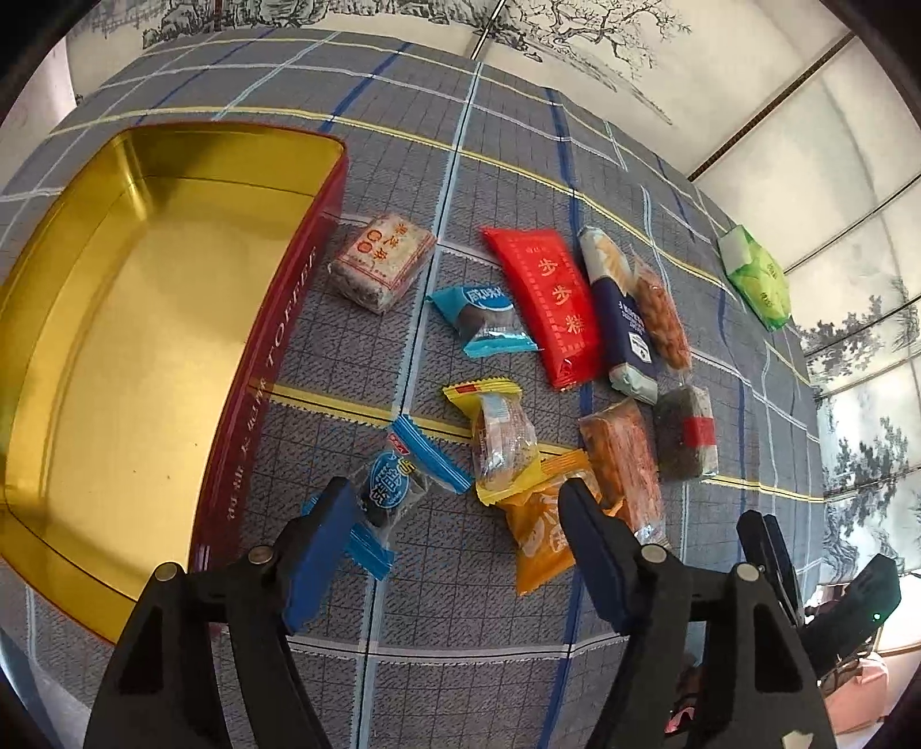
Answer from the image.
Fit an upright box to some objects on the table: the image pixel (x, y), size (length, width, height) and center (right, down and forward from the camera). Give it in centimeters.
- yellow snack packet: [506, 459]; [5.9, 3.6, 2.3]; [1.7, 3.0, 17.1] cm
- blue snack wrapper: [486, 321]; [4.8, 3.6, 2.6]; [1.0, -2.7, 18.7] cm

